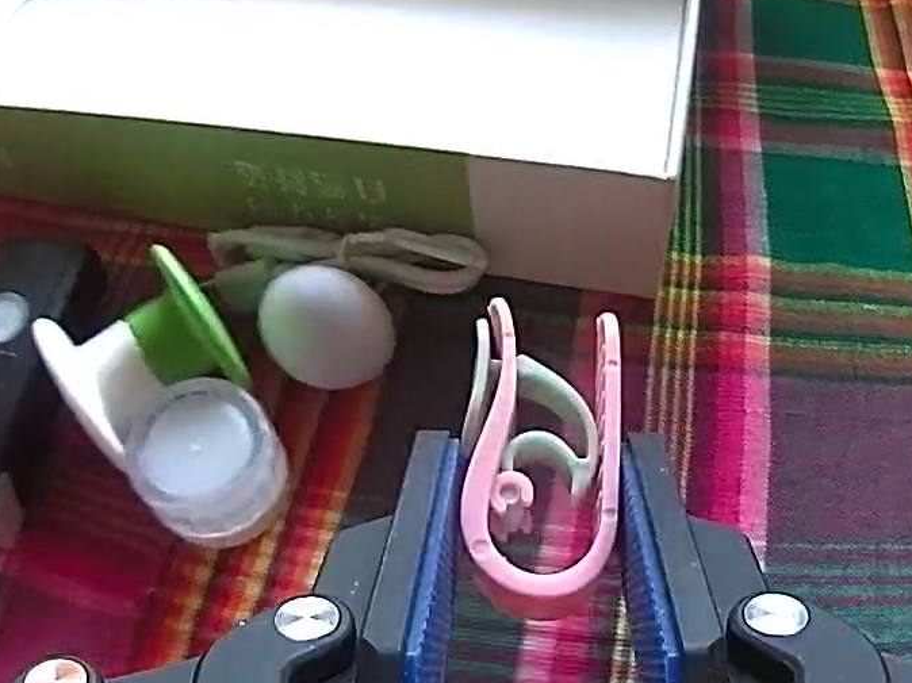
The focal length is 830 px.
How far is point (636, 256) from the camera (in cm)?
15.8
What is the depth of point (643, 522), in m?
0.098
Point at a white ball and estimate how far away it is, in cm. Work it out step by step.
Position in the image: (320, 321)
Endpoints: (262, 296), (388, 359)
Span in pixels = sqrt((388 - 262)**2 + (359 - 296)**2) = 141 px
True span ~ 2.6 cm
Distance from the camera = focal length * true span / span in pixels = 830 * 2.6 / 141 = 15.3 cm
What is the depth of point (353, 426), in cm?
15.4
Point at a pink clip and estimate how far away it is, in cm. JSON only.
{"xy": [501, 491], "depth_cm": 11.1}
